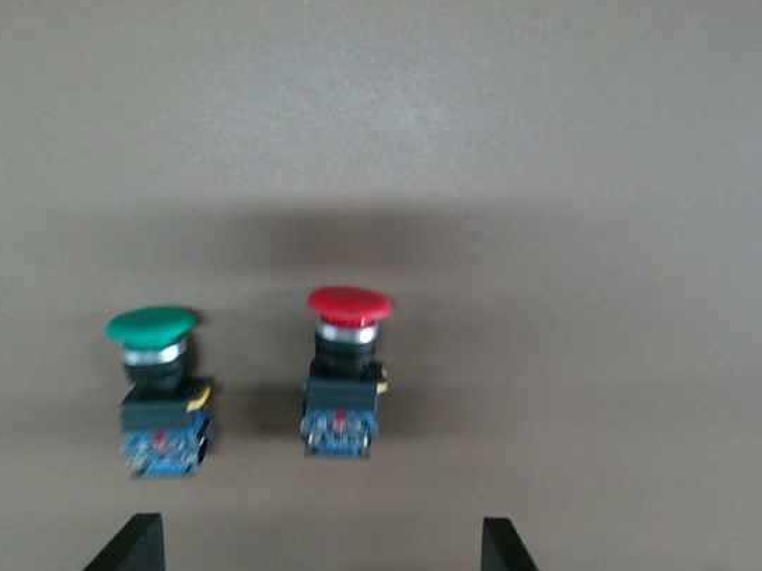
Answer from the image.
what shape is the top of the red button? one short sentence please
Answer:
it's a wide, rounded cap like a mushroom top.
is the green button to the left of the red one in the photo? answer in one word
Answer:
yes
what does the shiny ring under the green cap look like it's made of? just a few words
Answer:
silvery metal
Q: in the gripper's own frame, how should the end effector translate to align with the red button at pixel (349, 367)? No need to be exact.
Answer:
1 cm right, 3 cm up
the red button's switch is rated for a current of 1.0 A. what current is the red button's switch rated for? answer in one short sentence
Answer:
it's rated for 1.0 A.
Depth estimate for the red button at pixel (349, 367), please. No need to be exact.
Answer:
25 cm
